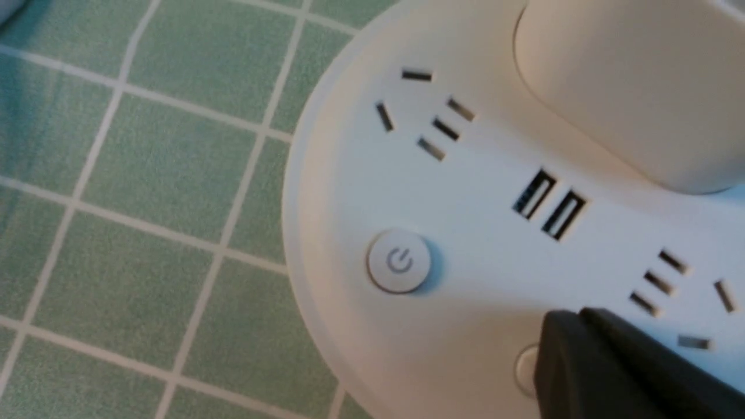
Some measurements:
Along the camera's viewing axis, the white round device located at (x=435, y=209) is 13 cm out.
